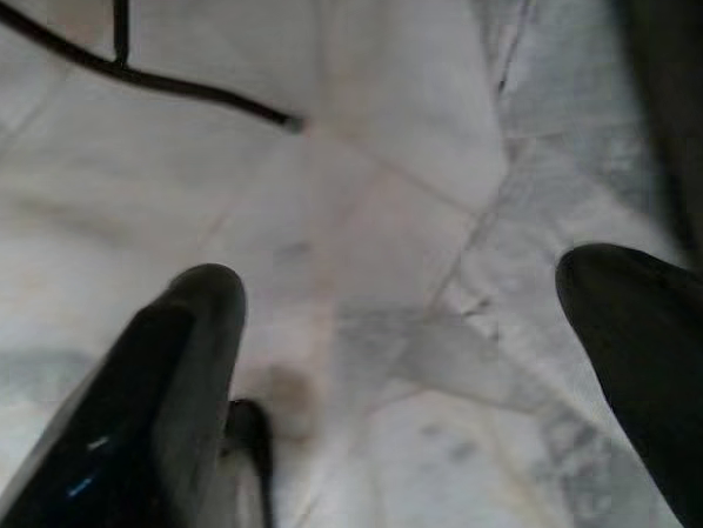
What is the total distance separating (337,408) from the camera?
0.621m

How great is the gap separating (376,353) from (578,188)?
0.385m

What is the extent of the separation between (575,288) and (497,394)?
0.585 meters

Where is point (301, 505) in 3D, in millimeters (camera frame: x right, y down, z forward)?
(-64, 306, 600)

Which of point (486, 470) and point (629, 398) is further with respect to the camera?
point (486, 470)

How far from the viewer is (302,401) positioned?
2.037 ft

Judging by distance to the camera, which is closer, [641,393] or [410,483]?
[641,393]

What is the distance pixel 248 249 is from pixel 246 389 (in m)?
0.186

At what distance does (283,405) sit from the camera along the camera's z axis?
0.619 meters

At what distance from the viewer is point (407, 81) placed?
747 millimetres

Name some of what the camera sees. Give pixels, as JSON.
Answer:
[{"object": "black cable", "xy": [149, 75]}]

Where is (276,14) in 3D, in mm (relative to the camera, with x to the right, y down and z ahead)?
(-125, -417, 792)

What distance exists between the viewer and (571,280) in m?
0.095

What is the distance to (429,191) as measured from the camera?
2.240 feet

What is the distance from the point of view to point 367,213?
26.40 inches

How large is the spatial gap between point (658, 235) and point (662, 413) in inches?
29.95

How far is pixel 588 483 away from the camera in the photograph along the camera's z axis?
61.9cm

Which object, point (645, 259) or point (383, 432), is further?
point (383, 432)
